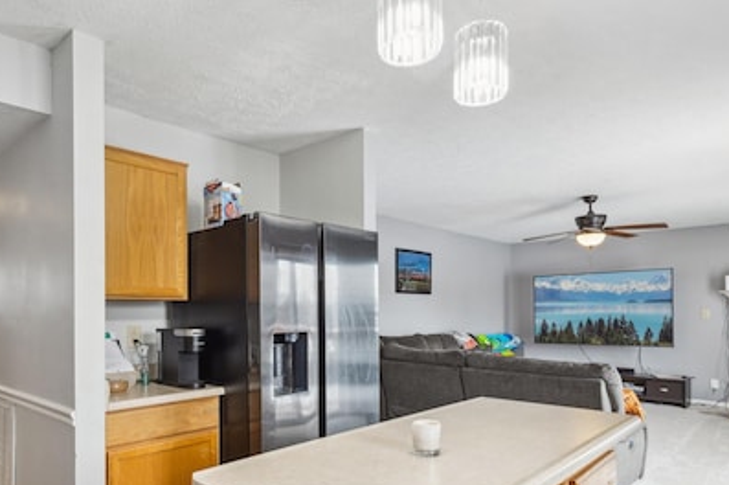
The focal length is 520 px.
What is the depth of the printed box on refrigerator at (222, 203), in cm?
299.6
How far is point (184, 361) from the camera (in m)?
2.77
